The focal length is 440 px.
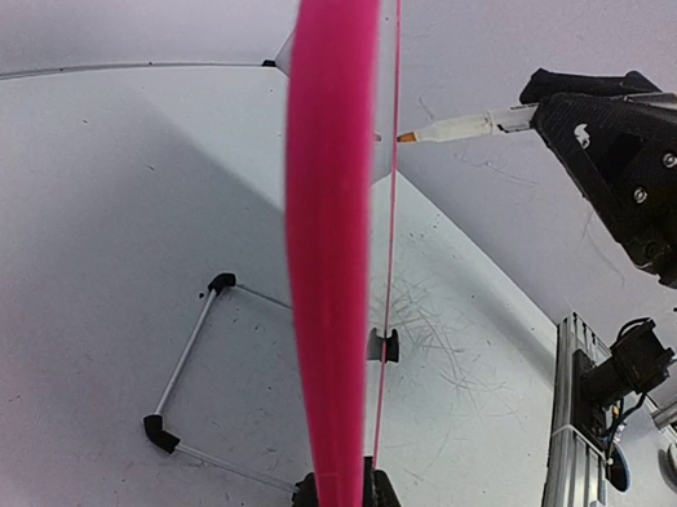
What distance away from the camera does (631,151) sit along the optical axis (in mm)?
155

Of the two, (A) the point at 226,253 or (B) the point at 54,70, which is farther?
(B) the point at 54,70

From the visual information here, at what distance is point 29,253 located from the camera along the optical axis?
0.26 meters

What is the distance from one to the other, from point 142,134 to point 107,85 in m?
0.10

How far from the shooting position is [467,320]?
535 mm

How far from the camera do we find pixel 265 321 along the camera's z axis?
0.35m

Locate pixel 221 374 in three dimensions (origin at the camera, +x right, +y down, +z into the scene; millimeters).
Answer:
(-82, 84, 291)

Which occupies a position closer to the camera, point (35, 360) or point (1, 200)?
point (35, 360)

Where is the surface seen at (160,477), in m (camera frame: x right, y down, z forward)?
(-0.102, 0.127, 0.215)

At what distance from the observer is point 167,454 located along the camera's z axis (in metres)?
0.23

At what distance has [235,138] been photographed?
520 millimetres

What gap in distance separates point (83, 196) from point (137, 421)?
0.636 ft

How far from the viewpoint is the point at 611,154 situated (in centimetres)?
16.2

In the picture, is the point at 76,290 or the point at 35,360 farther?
the point at 76,290

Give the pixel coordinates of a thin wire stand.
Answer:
(181, 361)

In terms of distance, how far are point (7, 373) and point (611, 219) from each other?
0.33m

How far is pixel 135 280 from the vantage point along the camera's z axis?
0.983 ft

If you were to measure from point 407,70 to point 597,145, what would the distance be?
0.62 meters
